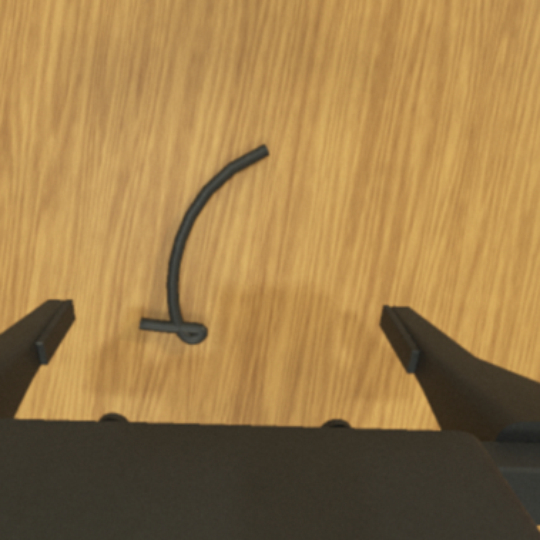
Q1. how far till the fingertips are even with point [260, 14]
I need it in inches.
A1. 5.0in

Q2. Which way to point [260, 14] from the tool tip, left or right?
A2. right

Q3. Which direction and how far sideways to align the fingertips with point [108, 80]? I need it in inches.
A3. 2.2in left

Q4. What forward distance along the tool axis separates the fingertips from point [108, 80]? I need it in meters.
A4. 0.113m

